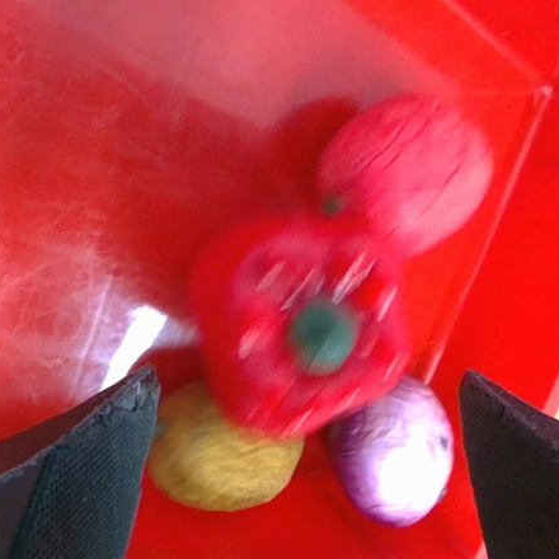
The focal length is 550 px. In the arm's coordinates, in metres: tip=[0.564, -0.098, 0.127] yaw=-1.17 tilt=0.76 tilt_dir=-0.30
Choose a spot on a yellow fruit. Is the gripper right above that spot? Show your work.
Yellow fruit: pixel (222, 469)
Going straight down, the gripper lands at: (252, 337)
Error right in the picture ≈ 0.000 m
Error up in the picture ≈ -0.066 m
Picture right, in the arm's axes = (cos(yaw), sin(yaw)) = (cos(-1.17), sin(-1.17)) = (0.390, -0.921)
Picture up, in the arm's axes = (-sin(yaw), cos(yaw)) = (0.921, 0.390)
Move = error right * picture right + error up * picture up = 0.000 * (0.390, -0.921) + (-0.066) * (0.921, 0.390) = (-0.061, -0.026) m
Goal = tip + move = (0.564, -0.098) + (-0.061, -0.026) = (0.503, -0.124) m
Length of the move = sqrt((-0.061)^2 + (-0.026)^2) = 0.066 m
Lined up (within 0.02 m)? 0.066 >= 0.02, so no
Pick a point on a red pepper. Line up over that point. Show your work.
Red pepper: pixel (297, 276)
Going straight down, the gripper lands at: (252, 337)
Error right in the picture ≈ 0.019 m
Error up in the picture ≈ 0.018 m
Picture right, in the arm's axes = (cos(yaw), sin(yaw)) = (cos(-1.17), sin(-1.17)) = (0.390, -0.921)
Picture up, in the arm's axes = (-sin(yaw), cos(yaw)) = (0.921, 0.390)
Move = error right * picture right + error up * picture up = 0.019 * (0.390, -0.921) + 0.018 * (0.921, 0.390) = (0.024, -0.010) m
Goal = tip + move = (0.564, -0.098) + (0.024, -0.010) = (0.588, -0.108) m
Length of the move = sqrt(0.024^2 + (-0.010)^2) = 0.026 m
Lined up to begin with (within 0.02 m)? 0.026 >= 0.02, so no
